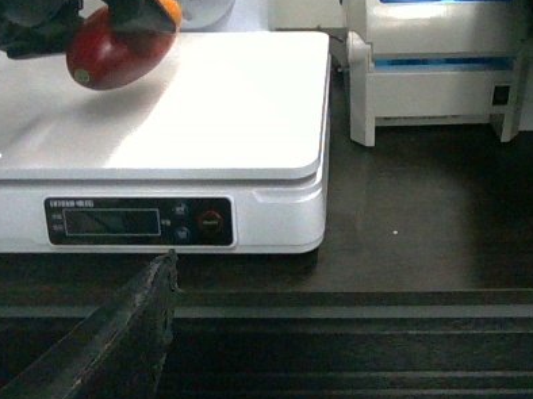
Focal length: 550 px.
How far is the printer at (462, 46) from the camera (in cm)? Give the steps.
Physical span: about 16.7 cm
Opposite edges: (347, 48), (526, 45)
Apparent span = sqrt((526 - 347)^2 + (48 - 45)^2) = 179 px
Distance = focal length * physical span / apparent span = 550 * 16.7 / 179 = 51.3 cm
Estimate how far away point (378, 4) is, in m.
0.50
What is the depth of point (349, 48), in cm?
51.5
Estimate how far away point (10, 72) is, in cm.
51.7
